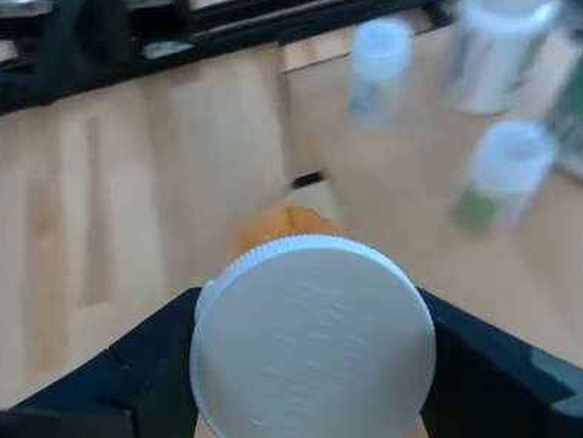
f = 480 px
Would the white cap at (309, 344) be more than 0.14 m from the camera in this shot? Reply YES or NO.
NO
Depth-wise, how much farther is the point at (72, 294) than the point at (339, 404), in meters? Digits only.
0.340
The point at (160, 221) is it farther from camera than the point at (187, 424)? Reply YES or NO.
YES
